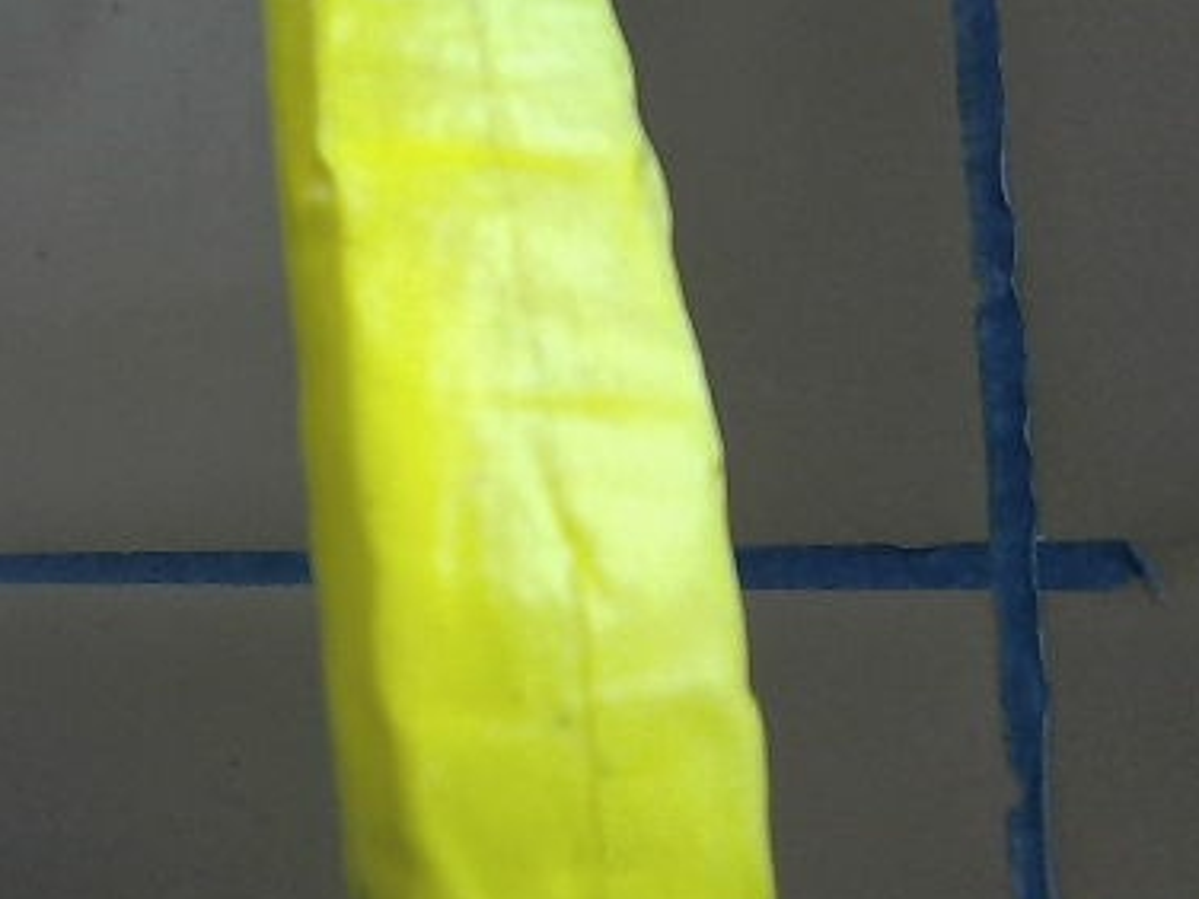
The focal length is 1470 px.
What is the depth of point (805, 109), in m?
0.365
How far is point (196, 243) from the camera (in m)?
0.479
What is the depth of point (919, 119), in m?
0.346
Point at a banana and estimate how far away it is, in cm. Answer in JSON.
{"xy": [550, 757], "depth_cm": 10.6}
